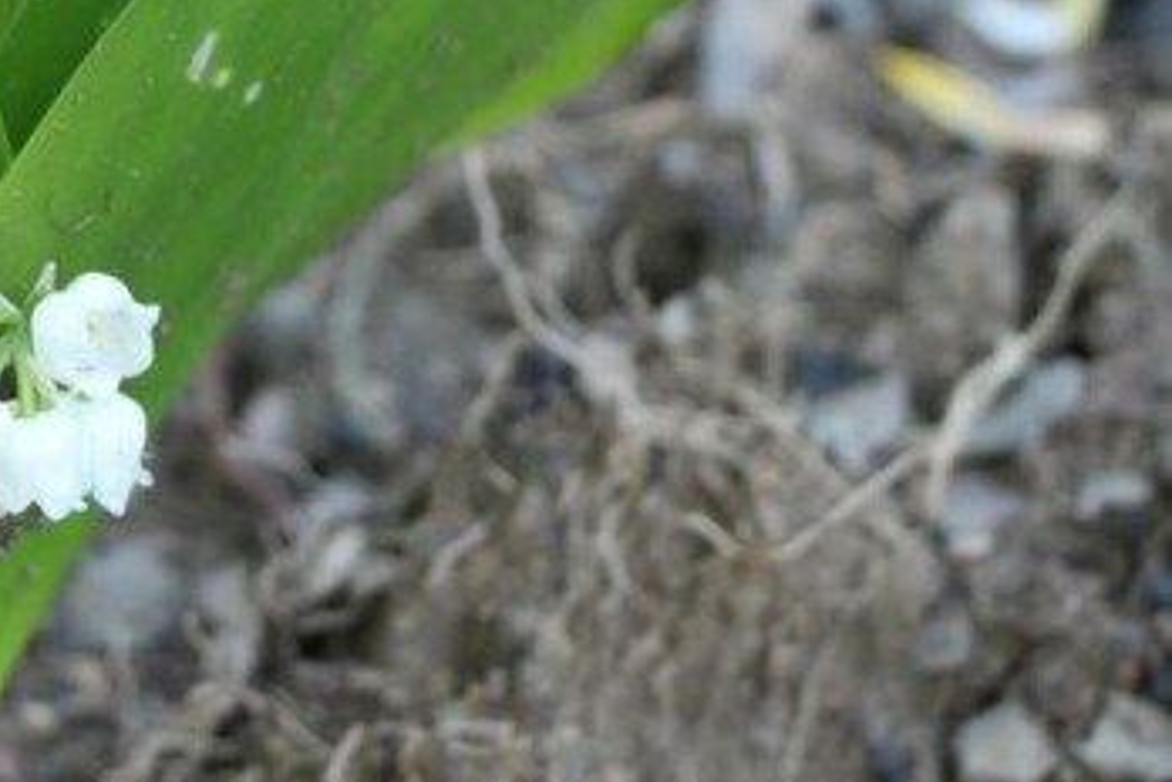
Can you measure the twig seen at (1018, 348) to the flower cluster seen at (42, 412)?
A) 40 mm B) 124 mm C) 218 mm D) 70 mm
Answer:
B) 124 mm
